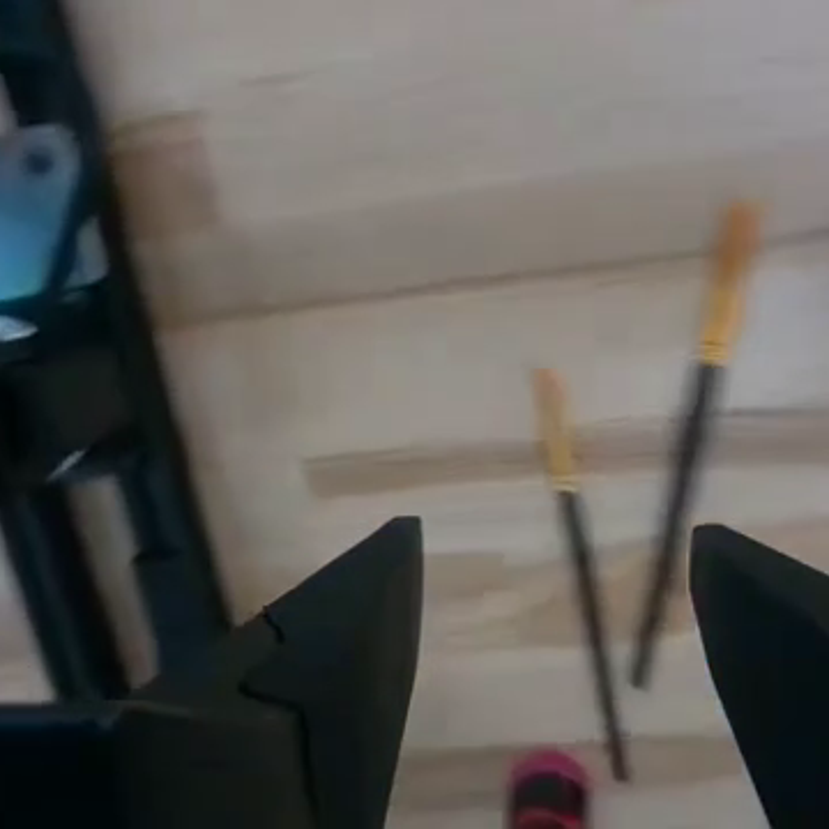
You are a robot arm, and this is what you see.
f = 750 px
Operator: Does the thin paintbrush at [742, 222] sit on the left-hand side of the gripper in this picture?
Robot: no
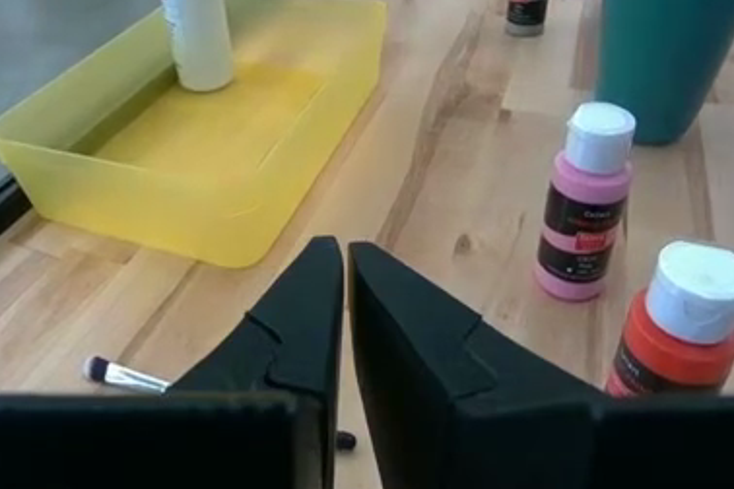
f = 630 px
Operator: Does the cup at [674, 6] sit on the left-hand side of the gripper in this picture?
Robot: no
